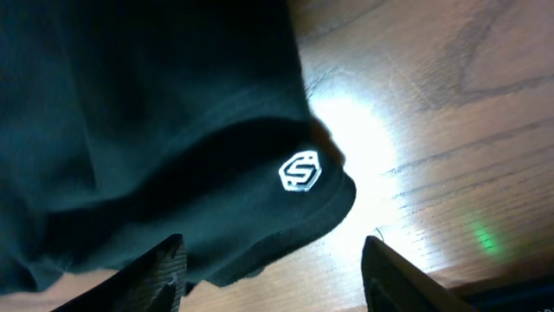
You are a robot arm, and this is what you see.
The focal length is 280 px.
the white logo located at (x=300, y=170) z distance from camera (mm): 133
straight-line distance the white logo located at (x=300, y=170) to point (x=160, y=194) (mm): 73
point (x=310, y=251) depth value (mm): 181
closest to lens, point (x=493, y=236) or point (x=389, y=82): point (x=389, y=82)
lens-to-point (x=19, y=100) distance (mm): 119
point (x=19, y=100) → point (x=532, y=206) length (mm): 263
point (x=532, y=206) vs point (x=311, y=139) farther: point (x=532, y=206)
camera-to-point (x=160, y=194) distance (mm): 143
